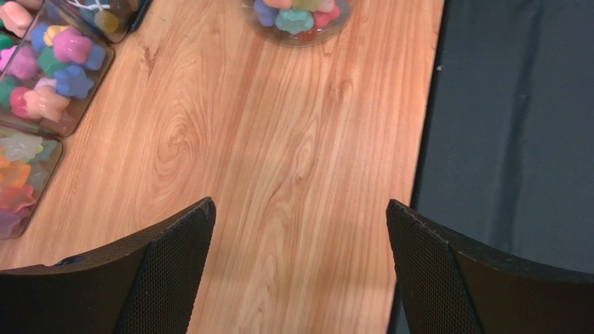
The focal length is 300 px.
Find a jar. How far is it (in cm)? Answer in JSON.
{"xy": [296, 22], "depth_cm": 18.9}
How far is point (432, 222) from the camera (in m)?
0.12
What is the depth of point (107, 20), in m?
0.21
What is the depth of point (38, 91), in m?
0.20
